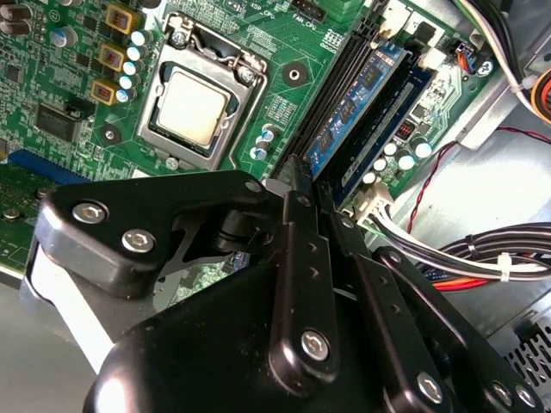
Suppose the image is mirrored so that its top and bottom trade places. Is the motherboard at (131, 88) then on the right or left side?
A. left B. right
Answer:
A
If someone looks at a mirrored copy of this photo, which side, right or left, should they search for the motherboard at (131, 88)?
A. left B. right
Answer:
B
